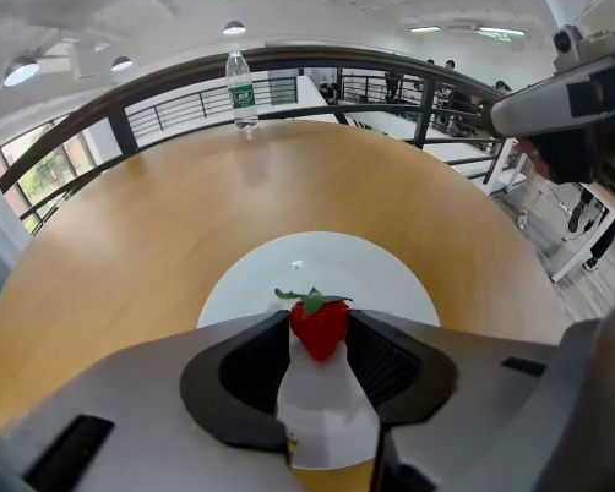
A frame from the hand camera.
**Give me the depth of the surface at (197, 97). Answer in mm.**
~3916 mm

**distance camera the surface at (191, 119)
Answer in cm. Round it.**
~448 cm

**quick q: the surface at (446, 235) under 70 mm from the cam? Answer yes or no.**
no

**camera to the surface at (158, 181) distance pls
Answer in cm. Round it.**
~27 cm

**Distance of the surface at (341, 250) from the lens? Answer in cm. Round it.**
~15 cm

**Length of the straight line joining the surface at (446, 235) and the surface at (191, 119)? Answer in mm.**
~7003 mm

